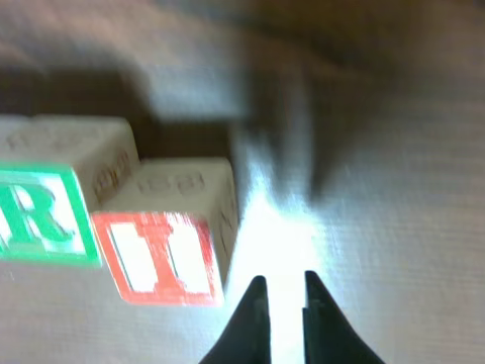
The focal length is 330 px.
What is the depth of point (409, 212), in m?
0.11
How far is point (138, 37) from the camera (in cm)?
8.6
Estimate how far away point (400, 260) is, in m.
0.12
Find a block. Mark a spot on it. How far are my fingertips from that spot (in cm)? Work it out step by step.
Where the fingertips would meet: pixel (275, 300), depth ≈ 9.5 cm
Block: pixel (168, 221), depth ≈ 7.7 cm
Ahead = object depth - fingertip depth = 7.7 - 9.5 = -1.8 cm
Right of the fingertips ≈ -2.5 cm
Down from the fingertips ≈ -2.5 cm
Total distance = √(ahead² + right² + down²) = √((-1.8)² + (-2.5)² + (-2.5)²) = 4.0 cm
